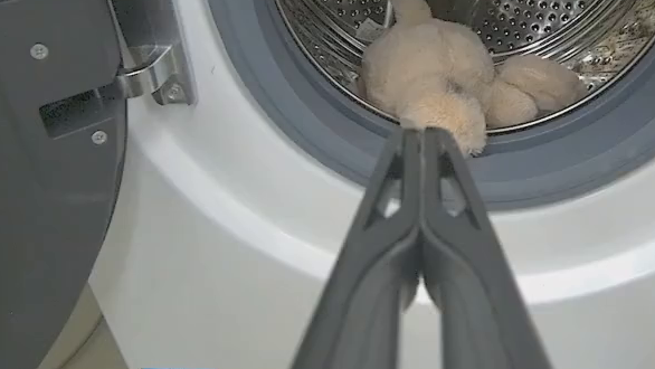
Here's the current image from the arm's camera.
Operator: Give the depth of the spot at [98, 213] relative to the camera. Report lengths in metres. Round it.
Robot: About 0.35 metres
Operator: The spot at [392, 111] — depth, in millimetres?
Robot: About 465 millimetres
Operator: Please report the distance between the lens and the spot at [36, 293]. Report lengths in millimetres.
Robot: About 354 millimetres
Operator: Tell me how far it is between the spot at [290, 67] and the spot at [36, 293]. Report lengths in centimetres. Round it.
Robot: About 20 centimetres
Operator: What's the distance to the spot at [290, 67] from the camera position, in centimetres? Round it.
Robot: About 39 centimetres
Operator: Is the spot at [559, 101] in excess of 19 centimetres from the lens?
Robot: Yes
